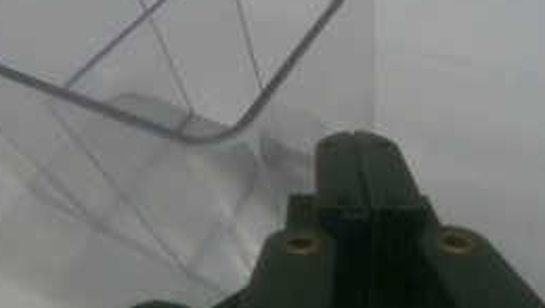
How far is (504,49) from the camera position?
19.1 cm

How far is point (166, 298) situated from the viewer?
0.143 m

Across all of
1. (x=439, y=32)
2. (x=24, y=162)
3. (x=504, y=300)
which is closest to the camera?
(x=504, y=300)

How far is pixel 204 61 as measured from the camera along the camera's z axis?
0.216 meters

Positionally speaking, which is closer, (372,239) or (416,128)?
(372,239)

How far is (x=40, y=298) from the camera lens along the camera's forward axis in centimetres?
15.9

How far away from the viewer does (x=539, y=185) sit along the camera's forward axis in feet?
0.487

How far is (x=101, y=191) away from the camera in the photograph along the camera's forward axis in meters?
0.127

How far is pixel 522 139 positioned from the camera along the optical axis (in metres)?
0.161

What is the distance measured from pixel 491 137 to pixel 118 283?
142 millimetres

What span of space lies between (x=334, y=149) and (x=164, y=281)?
8.5 centimetres

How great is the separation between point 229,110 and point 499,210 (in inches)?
4.48

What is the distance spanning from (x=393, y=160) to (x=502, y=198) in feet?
0.262

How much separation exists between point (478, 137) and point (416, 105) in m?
0.028

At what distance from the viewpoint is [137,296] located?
0.501 feet

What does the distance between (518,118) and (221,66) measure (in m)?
0.131

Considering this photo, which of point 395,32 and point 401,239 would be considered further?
point 395,32

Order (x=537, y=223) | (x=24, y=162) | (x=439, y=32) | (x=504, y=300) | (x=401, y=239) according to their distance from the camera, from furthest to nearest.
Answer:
(x=439, y=32), (x=24, y=162), (x=537, y=223), (x=401, y=239), (x=504, y=300)

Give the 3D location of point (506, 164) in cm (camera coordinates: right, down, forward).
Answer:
(8.3, 0.4, 15.6)

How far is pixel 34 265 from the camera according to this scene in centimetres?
16.7

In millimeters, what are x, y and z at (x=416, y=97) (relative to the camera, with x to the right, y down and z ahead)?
(59, -23, 183)

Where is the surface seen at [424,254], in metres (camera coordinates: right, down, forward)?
(0.022, 0.015, 0.066)

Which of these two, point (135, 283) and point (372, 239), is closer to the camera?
point (372, 239)
